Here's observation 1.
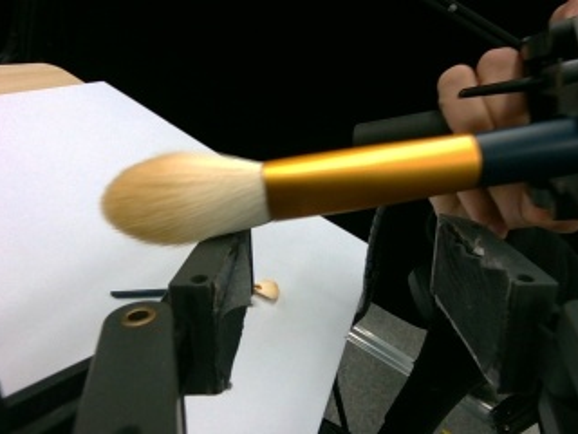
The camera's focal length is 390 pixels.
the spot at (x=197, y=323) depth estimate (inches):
2.8
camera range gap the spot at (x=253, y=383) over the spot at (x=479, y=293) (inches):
9.9
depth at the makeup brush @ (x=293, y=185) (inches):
3.5
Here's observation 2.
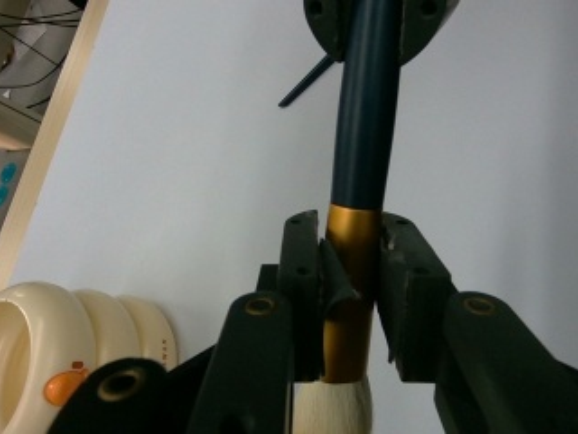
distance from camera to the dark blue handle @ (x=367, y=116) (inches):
3.0
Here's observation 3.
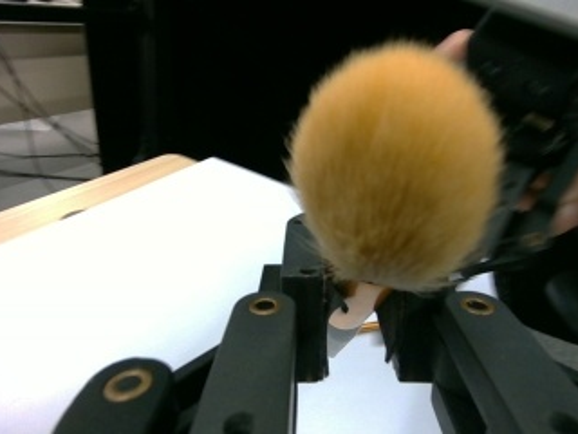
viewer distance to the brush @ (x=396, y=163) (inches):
2.2
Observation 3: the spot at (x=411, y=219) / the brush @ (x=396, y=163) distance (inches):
0.4
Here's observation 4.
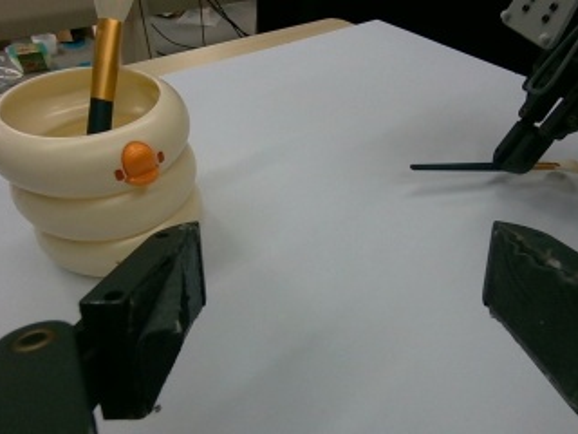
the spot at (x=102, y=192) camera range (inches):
7.9
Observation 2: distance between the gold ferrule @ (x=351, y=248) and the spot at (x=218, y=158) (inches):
10.1
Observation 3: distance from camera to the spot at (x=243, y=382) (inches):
2.2
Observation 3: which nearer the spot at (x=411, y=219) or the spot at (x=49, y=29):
spot at (x=411, y=219)
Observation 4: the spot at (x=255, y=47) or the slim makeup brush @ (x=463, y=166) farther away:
spot at (x=255, y=47)
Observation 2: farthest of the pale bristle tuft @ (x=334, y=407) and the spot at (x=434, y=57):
spot at (x=434, y=57)
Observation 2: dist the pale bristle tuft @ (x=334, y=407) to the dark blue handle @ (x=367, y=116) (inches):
2.5
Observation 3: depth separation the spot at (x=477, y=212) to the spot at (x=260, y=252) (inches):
16.7
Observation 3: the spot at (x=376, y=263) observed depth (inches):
2.6
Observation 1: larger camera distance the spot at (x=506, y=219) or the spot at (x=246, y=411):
spot at (x=246, y=411)
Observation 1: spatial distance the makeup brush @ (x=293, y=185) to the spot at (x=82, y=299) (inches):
11.9
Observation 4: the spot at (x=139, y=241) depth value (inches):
9.1
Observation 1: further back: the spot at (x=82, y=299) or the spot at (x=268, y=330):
spot at (x=268, y=330)
